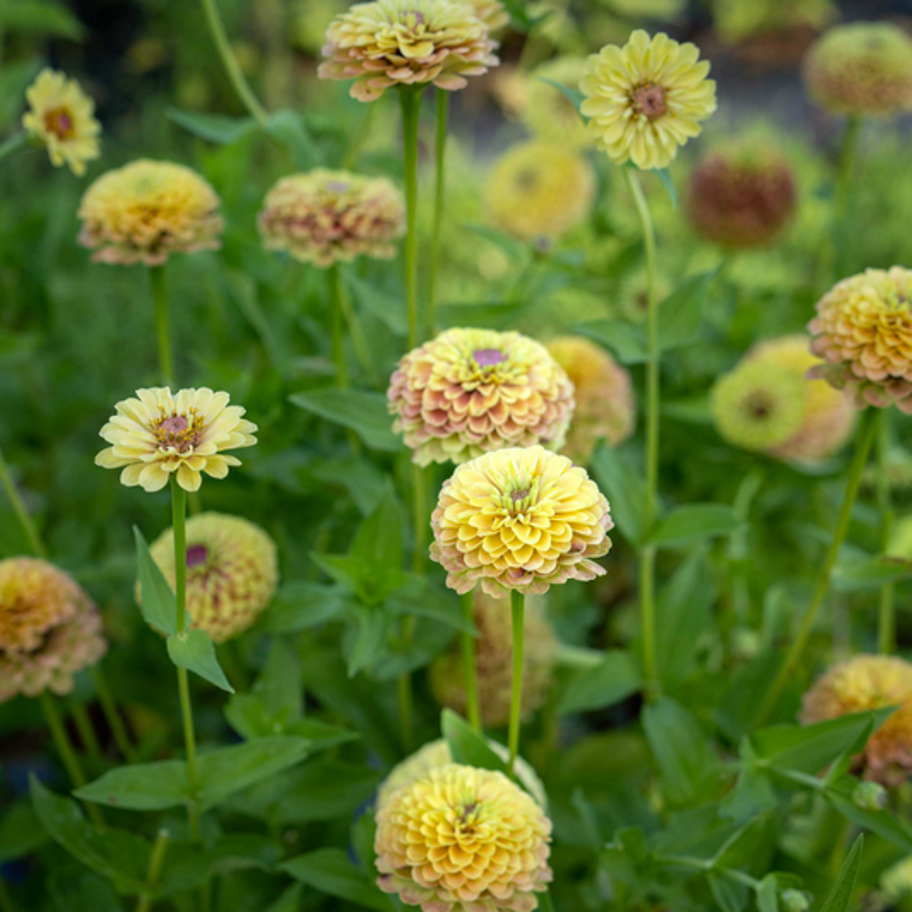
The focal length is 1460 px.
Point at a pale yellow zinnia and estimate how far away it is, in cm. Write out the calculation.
Position in the image: (175, 437)
Endpoints: (98, 454), (255, 425)
Apparent span = sqrt((255 - 98)^2 + (454 - 425)^2) = 160 px
Physical span: about 5.6 cm
Distance = focal length * physical span / apparent span = 1460 * 5.6 / 160 = 51.1 cm
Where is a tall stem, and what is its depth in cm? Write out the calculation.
Position in the image: (652, 430)
Endpoints: (632, 168), (652, 686)
Apparent span = sqrt((652 - 632)^2 + (686 - 168)^2) = 518 px
Physical span: about 26.0 cm
Distance = focal length * physical span / apparent span = 1460 * 26.0 / 518 = 73.3 cm
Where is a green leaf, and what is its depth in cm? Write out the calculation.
Position in the image: (154, 591)
Endpoints: (134, 526), (170, 635)
Apparent span = sqrt((170 - 134)^2 + (635 - 526)^2) = 115 px
Physical span: about 4.4 cm
Distance = focal length * physical span / apparent span = 1460 * 4.4 / 115 = 55.9 cm
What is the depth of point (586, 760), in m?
0.825
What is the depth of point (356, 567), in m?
0.648
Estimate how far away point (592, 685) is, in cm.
72.7
